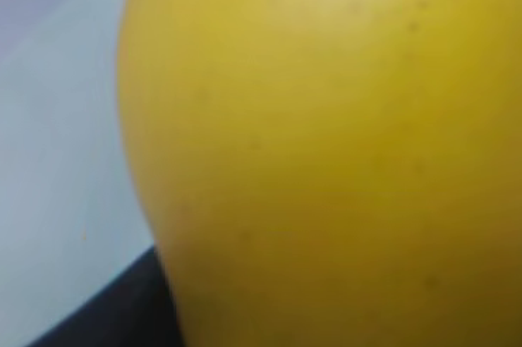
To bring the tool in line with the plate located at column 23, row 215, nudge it left.
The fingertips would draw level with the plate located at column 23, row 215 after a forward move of 46 mm.
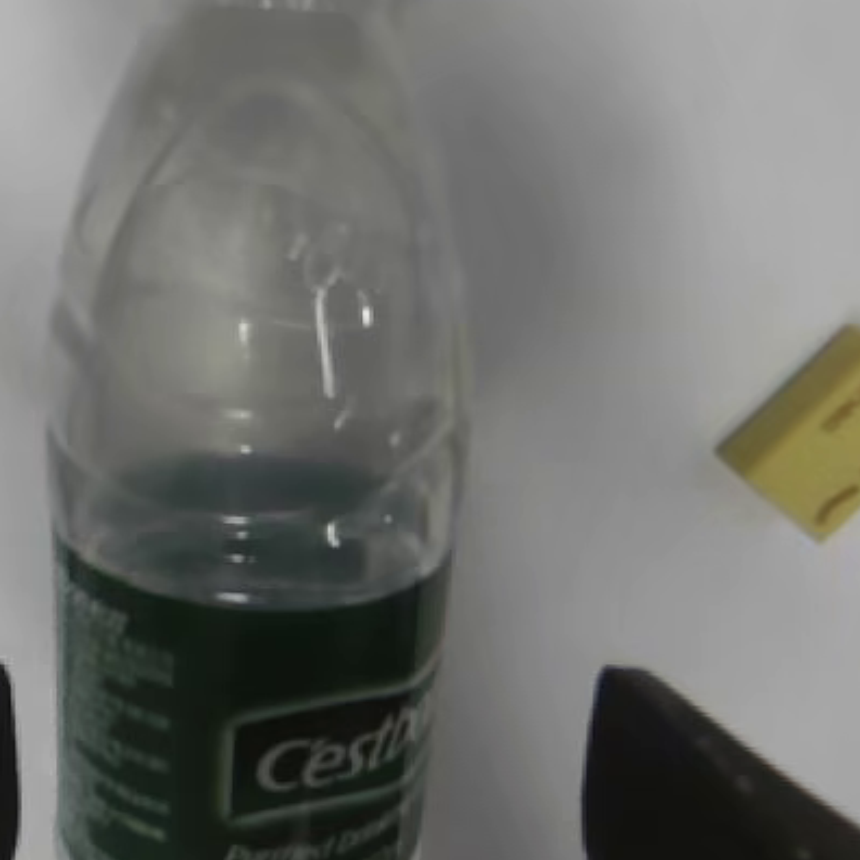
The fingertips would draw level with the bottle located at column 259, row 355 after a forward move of 76 mm.
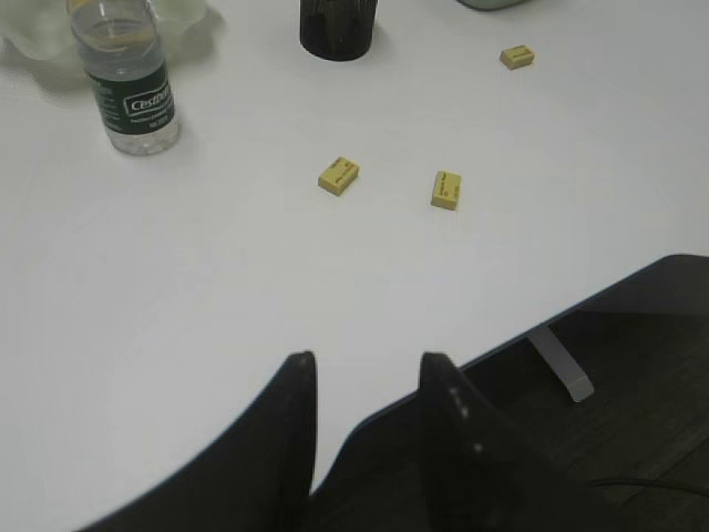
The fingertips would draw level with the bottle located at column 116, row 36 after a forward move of 304 mm.
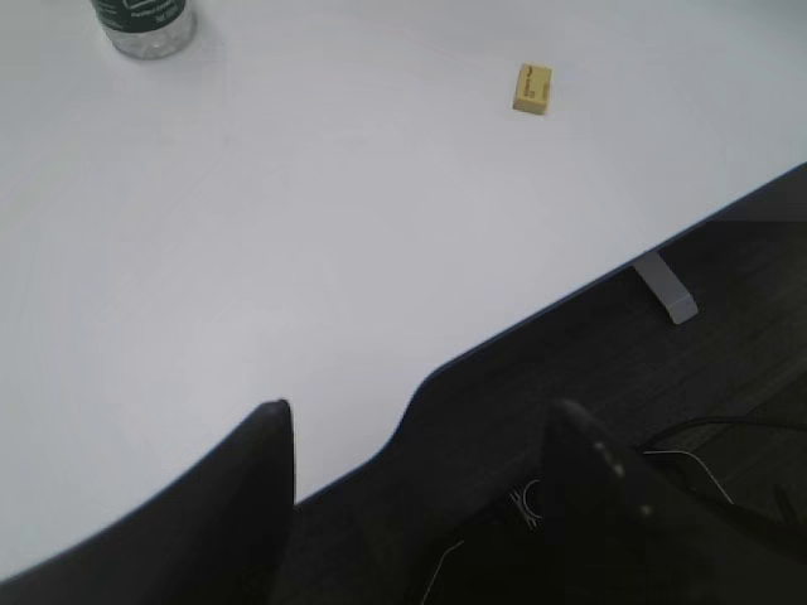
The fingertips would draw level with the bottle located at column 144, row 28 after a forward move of 322 mm.
